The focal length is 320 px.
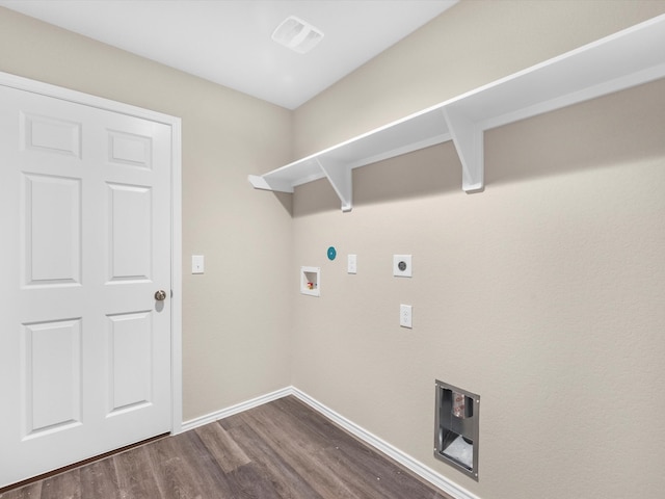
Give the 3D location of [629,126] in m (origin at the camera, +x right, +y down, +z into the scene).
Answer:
(1.00, -0.42, 1.08)

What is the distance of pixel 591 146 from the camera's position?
1.16 meters

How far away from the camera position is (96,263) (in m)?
1.80

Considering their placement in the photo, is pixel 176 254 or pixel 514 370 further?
pixel 176 254

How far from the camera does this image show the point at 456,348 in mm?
1541

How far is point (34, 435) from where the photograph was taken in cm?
165

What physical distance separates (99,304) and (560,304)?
2.27 m

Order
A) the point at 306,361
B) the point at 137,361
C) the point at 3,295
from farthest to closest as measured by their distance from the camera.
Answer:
the point at 306,361 → the point at 137,361 → the point at 3,295

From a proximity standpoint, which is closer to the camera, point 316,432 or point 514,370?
point 514,370

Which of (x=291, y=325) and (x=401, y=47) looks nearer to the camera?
(x=401, y=47)

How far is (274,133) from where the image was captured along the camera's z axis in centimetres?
258

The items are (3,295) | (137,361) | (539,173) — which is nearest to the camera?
(539,173)

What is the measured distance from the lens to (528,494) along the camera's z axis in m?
1.30

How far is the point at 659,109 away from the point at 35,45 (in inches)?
108

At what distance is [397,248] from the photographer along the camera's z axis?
5.93 feet

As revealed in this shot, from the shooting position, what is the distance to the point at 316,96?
95.7 inches

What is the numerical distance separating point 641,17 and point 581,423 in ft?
4.65

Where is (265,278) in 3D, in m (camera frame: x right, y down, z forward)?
(-0.53, 0.22, 2.51)

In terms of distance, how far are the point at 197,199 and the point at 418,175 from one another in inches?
57.0

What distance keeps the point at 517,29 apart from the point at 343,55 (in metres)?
0.97

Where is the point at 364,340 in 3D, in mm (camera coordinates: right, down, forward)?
(199, 571, 2010)

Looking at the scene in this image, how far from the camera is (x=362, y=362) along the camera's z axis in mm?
2021

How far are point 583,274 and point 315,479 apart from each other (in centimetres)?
157
